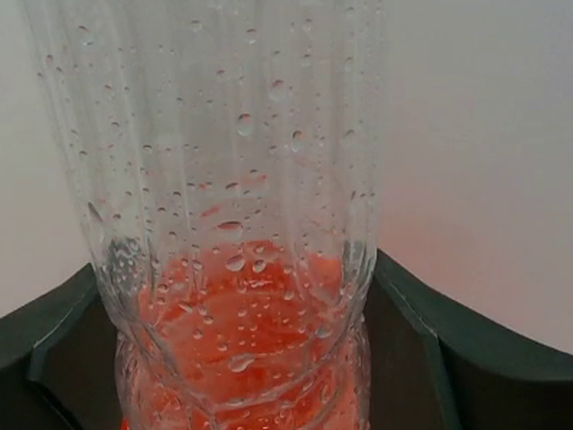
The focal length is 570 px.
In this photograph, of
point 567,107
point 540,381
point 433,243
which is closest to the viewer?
point 540,381

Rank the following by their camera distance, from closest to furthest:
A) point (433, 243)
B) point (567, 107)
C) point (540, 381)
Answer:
point (540, 381), point (567, 107), point (433, 243)

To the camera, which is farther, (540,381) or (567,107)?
(567,107)

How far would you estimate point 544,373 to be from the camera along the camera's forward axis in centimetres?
6.7

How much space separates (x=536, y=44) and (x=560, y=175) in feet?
0.411

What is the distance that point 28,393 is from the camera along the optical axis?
0.072 meters

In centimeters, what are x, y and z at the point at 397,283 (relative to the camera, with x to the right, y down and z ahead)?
(2.1, 1.3, 11.0)

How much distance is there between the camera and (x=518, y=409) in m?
0.058

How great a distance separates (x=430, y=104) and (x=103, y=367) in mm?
492

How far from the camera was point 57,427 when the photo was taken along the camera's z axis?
0.273ft

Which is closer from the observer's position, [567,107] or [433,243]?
[567,107]

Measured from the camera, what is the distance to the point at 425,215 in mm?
626

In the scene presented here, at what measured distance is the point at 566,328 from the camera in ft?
2.015

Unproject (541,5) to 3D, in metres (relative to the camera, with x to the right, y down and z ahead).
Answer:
(0.202, -0.167, 0.449)

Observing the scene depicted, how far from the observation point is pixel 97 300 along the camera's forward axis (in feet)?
0.344

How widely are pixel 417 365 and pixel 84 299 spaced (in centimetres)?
5.8

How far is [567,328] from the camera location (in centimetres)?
61.3

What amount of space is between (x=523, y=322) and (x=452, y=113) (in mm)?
254

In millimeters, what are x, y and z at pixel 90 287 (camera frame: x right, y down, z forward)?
(-38, 14, 108)

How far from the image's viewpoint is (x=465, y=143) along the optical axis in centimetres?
55.2

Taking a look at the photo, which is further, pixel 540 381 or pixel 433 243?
pixel 433 243

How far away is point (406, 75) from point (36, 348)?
0.512m
